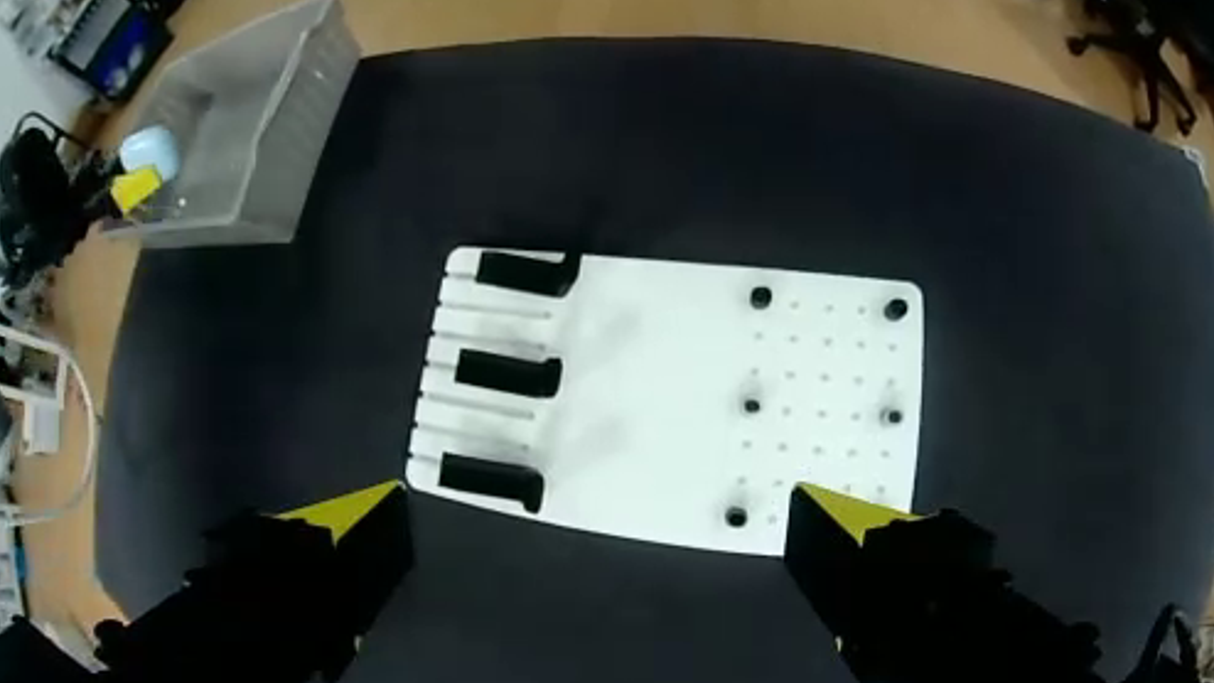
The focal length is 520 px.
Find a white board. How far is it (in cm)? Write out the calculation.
Location: (677, 391)
Endpoints: (654, 541), (680, 260)
Size in the image = √((680 - 654)² + (541 - 260)²) = 282 px
True size ≈ 16.1 cm
Distance = focal length · true size / size in the image = 520 · 16.1 / 282 = 29.7 cm
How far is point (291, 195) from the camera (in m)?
0.368
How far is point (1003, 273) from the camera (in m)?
0.264
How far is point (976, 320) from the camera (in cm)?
26.2
